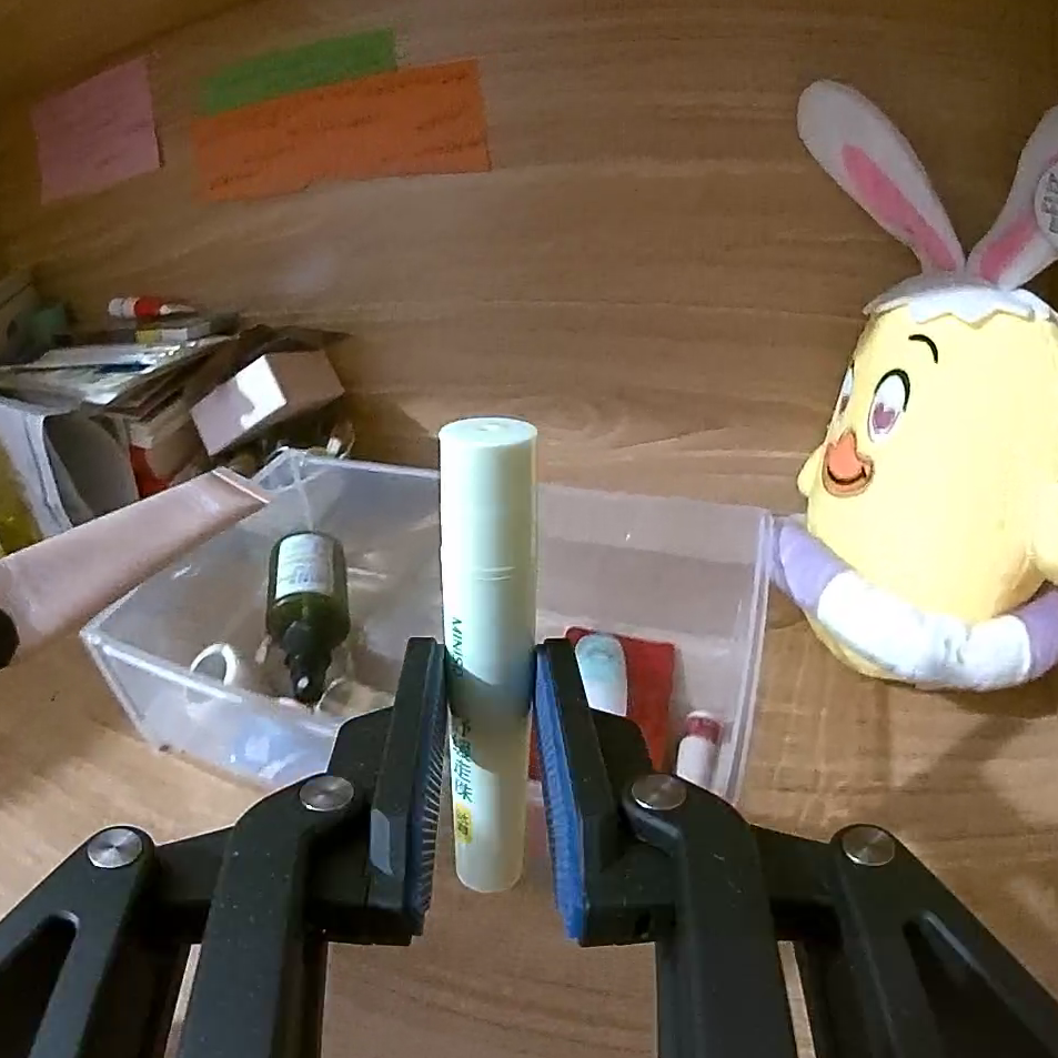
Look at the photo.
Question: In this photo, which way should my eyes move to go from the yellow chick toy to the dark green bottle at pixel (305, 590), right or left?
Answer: Left

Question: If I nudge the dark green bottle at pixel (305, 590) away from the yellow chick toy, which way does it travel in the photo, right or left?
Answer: Left

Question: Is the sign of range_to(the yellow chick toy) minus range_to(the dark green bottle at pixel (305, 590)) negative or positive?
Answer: Negative

